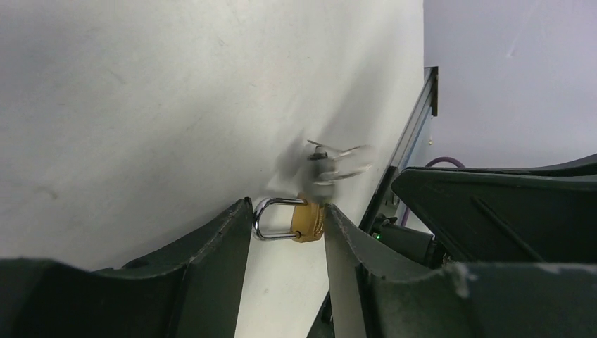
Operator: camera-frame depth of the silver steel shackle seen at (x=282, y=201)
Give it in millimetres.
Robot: 178
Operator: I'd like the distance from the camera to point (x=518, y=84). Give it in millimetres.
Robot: 431
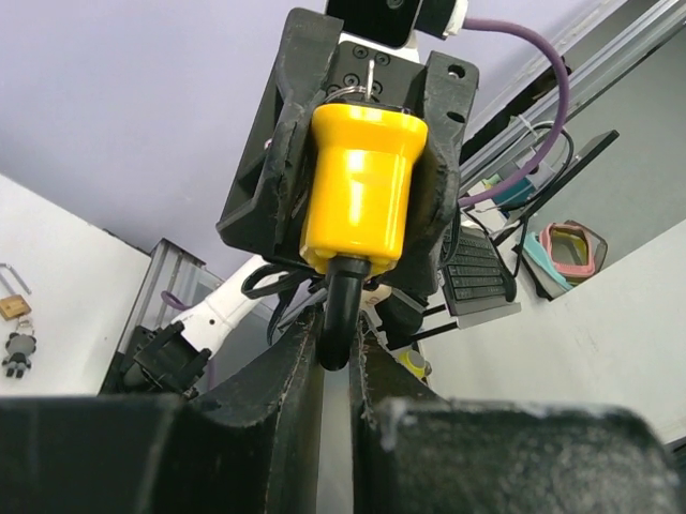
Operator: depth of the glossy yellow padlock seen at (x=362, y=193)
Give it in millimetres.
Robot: 116
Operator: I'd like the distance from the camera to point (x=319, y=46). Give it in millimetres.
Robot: 186
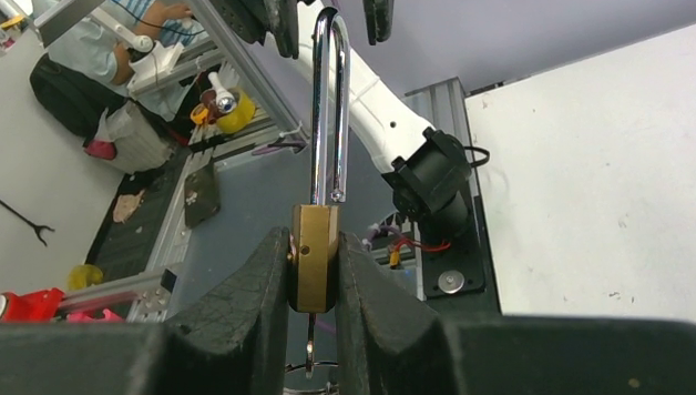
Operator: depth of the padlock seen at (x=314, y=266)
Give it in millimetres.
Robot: 118
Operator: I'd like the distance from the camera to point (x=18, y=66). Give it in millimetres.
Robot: 2291
